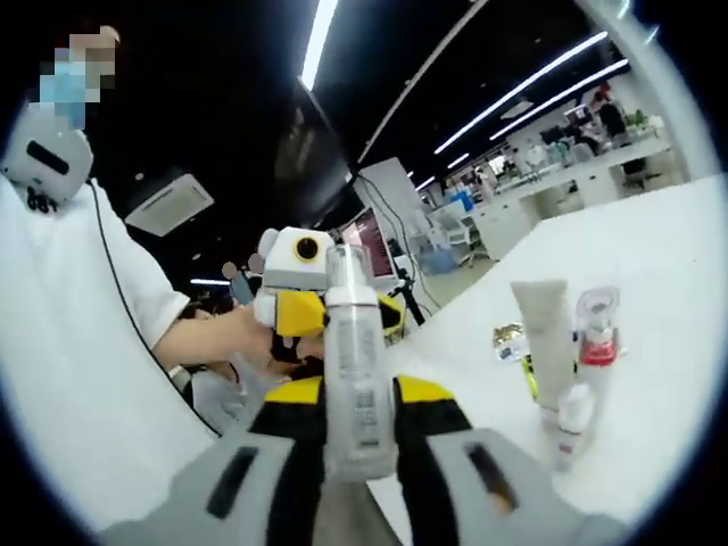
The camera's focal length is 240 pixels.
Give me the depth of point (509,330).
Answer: That's 0.397 metres.
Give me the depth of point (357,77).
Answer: That's 2.089 metres.
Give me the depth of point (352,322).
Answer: That's 0.111 metres.
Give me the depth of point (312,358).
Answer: That's 0.224 metres.
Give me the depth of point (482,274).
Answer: That's 2.698 metres.
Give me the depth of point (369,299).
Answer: That's 0.119 metres.
